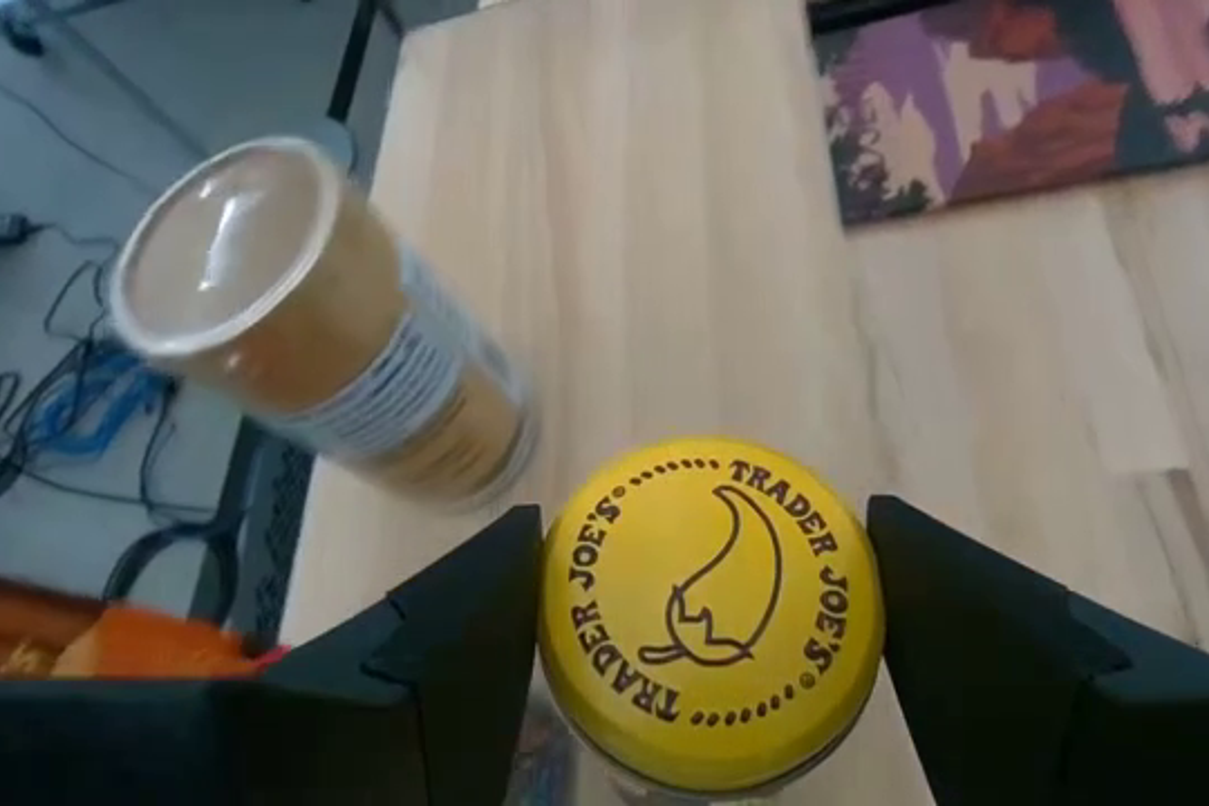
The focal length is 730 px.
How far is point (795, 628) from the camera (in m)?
0.09
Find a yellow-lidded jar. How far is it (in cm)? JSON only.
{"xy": [708, 605], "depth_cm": 9.4}
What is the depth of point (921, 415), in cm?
36.1
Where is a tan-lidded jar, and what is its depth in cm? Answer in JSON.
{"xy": [330, 314], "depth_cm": 15.3}
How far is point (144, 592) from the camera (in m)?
1.38
